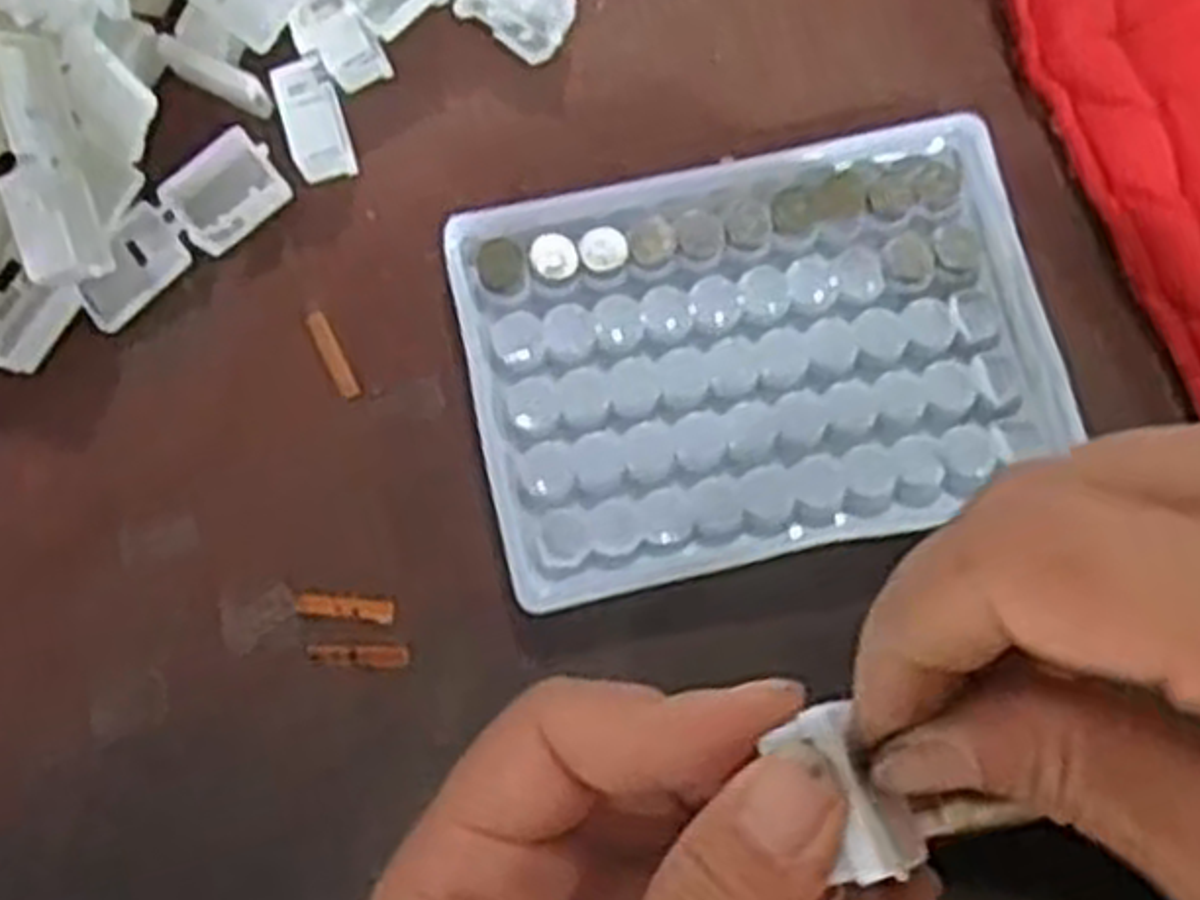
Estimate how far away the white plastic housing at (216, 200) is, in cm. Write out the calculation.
Endpoints: (175, 224), (268, 148)
True size ≈ 2.9 cm
Size in the image = √((268 − 175)² + (224 − 148)²) = 120 px
Focal length ≈ 1450 px
Distance from the camera = focal length × true size / size in the image = 1450 × 2.9 / 120 = 35.0 cm
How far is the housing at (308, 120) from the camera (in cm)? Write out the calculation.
Endpoints: (295, 60), (330, 181)
True size ≈ 3.0 cm
Size in the image = √((330 − 295)² + (181 − 60)²) = 126 px
Distance from the camera = focal length × true size / size in the image = 1450 × 3.0 / 126 = 34.5 cm
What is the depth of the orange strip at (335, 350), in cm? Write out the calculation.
Endpoints: (311, 310), (354, 399)
True size ≈ 2.3 cm
Size in the image = √((354 − 311)² + (399 − 310)²) = 99 px
Distance from the camera = focal length × true size / size in the image = 1450 × 2.3 / 99 = 33.7 cm
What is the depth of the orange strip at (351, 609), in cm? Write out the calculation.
Endpoints: (293, 604), (397, 613)
True size ≈ 2.3 cm
Size in the image = √((397 − 293)² + (613 − 604)²) = 104 px
Distance from the camera = focal length × true size / size in the image = 1450 × 2.3 / 104 = 32.1 cm
